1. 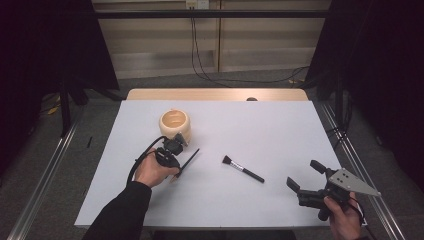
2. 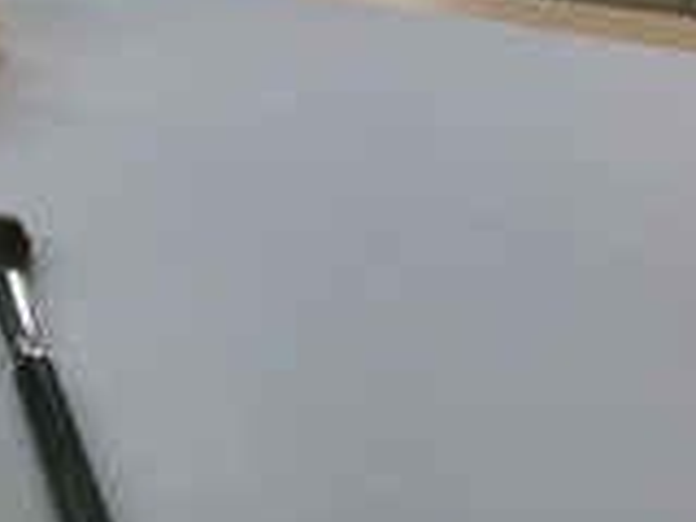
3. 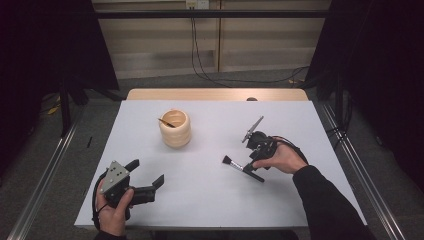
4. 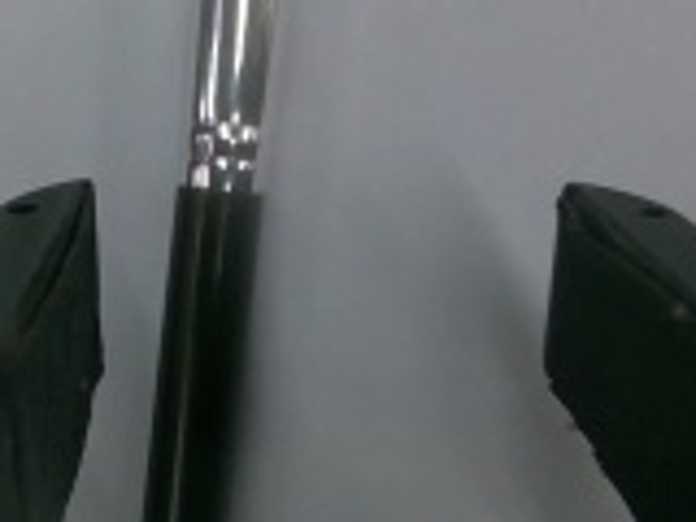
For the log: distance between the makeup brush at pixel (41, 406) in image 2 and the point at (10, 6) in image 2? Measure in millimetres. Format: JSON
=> {"value_mm": 352}
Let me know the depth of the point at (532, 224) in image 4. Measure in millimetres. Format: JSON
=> {"value_mm": 134}
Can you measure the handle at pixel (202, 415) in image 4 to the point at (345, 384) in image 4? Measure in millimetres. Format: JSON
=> {"value_mm": 22}
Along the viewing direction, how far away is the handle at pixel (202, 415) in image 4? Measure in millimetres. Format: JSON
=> {"value_mm": 124}
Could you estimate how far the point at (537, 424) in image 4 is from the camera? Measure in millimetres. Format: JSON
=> {"value_mm": 136}
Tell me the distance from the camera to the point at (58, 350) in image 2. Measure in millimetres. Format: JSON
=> {"value_mm": 273}
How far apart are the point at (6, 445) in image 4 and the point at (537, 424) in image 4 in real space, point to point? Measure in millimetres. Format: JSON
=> {"value_mm": 85}
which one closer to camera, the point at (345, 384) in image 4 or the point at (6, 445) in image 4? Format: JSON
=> {"value": "point at (6, 445) in image 4"}
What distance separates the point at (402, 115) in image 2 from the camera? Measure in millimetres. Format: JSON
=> {"value_mm": 399}
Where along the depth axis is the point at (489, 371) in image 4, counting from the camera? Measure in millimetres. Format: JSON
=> {"value_mm": 135}
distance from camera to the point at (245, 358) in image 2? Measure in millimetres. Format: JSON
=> {"value_mm": 272}
